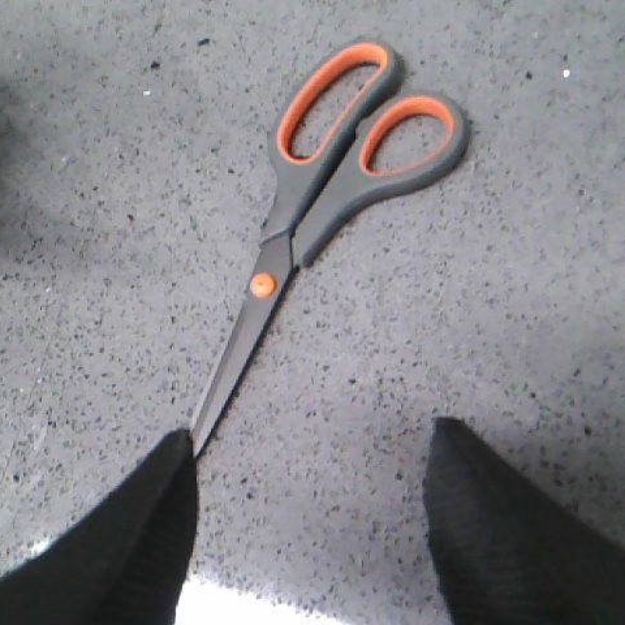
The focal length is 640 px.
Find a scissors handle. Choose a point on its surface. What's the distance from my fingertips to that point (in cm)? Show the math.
Where the fingertips would meet: at (318, 472), depth ≈ 11.7 cm
Scissors handle: at (357, 185), depth ≈ 26.3 cm
Ahead = object depth − fingertip depth = 26.3 − 11.7 = 14.6 cm
Right of the fingertips ≈ 1.7 cm
Down from the fingertips ≈ -7.9 cm
Straight-line distance = √(ahead² + right² + down²) = √(14.6² + 1.7² + (-7.9)²) = 16.7 cm
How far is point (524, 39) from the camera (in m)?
0.28
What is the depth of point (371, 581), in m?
0.22
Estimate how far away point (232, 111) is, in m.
0.30
